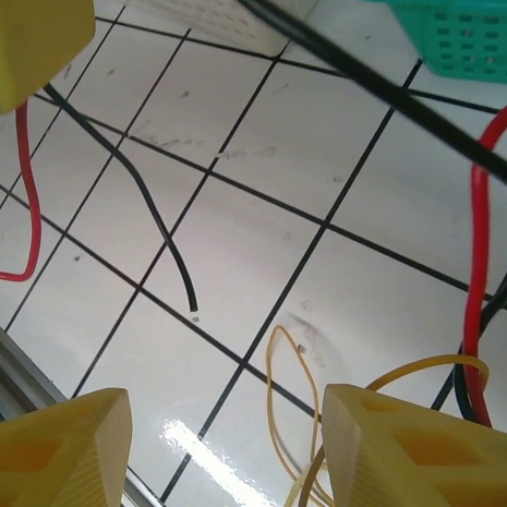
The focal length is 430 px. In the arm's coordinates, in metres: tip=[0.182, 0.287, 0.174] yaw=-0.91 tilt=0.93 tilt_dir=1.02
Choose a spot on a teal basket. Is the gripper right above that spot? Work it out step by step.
Teal basket: at (474, 32)
Where the gripper would land: (359, 416)
Error right in the image ≈ 0.086 m
Error up in the image ≈ 0.163 m
Image right, in the arm's axes = (cos(yaw), sin(yaw)) = (cos(-0.91), sin(-0.91)) = (0.614, -0.790)
Image up, in the arm's axes = (-sin(yaw), cos(yaw)) = (0.790, 0.614)
Move = error right × image right + error up × image up = 0.086 × (0.614, -0.790) + 0.163 × (0.790, 0.614) = (0.182, 0.032) m
Goal = tip + move = (0.182, 0.287) + (0.182, 0.032) = (0.364, 0.319) m
Distance to move = √(0.182² + 0.032²) = 0.185 m
Lined up (within 0.02 m)? 0.185 ≥ 0.02, so no
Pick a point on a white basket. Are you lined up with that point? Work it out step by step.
White basket: at (203, 5)
Where the gripper would land: (359, 416)
Error right in the image ≈ -0.062 m
Error up in the image ≈ 0.277 m
Image right, in the arm's axes = (cos(yaw), sin(yaw)) = (cos(-0.91), sin(-0.91)) = (0.614, -0.790)
Image up, in the arm's axes = (-sin(yaw), cos(yaw)) = (0.790, 0.614)
Move = error right × image right + error up × image up = -0.062 × (0.614, -0.790) + 0.277 × (0.790, 0.614) = (0.181, 0.219) m
Goal = tip + move = (0.182, 0.287) + (0.181, 0.219) = (0.363, 0.506) m
Distance to move = √(0.181² + 0.219²) = 0.284 m
Lined up (within 0.02 m)? 0.284 ≥ 0.02, so no
